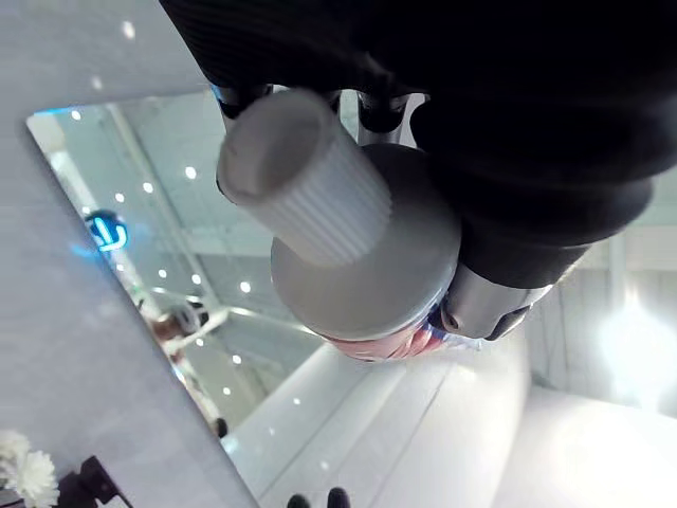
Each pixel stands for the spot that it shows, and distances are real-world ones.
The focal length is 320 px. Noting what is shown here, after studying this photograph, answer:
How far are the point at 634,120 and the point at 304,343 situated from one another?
2.138 ft

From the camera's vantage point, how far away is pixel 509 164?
0.061 m

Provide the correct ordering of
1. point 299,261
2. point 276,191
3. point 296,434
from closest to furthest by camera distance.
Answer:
point 276,191
point 299,261
point 296,434

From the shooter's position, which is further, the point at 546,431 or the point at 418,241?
the point at 546,431

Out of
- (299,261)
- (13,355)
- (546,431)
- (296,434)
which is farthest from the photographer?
(546,431)

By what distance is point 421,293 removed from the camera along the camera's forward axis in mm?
79

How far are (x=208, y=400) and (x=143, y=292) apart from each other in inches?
8.04

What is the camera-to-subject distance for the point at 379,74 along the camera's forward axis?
7.2 cm

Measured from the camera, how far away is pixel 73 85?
16.12 inches

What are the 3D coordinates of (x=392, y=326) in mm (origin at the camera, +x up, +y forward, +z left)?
(-16, 80, -11)

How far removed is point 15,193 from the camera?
1.266ft

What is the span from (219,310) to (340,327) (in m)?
0.509

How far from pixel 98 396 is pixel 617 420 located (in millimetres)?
2347

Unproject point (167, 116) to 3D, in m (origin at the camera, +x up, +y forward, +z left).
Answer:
(0.224, 0.491, 0.278)

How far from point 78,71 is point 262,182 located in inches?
20.89

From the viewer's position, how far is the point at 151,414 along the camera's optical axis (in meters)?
0.476

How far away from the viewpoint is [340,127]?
0.068 meters

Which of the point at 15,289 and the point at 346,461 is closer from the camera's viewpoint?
the point at 15,289

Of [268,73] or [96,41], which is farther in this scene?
[96,41]

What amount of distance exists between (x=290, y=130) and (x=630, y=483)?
2.157m

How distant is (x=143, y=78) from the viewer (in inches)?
18.16

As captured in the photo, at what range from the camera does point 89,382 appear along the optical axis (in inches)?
16.80

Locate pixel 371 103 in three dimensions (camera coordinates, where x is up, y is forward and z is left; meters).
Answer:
(0.058, 0.117, -0.008)
